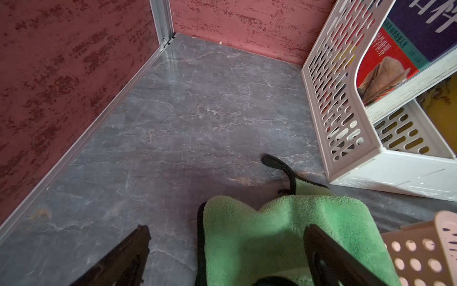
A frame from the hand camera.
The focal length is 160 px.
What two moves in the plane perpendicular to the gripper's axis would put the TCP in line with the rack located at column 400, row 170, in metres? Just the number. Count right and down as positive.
(+0.203, +0.024)

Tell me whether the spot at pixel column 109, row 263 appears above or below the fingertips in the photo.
below

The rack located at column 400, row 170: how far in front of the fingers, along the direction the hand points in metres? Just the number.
0.090

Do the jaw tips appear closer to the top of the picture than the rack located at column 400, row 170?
no

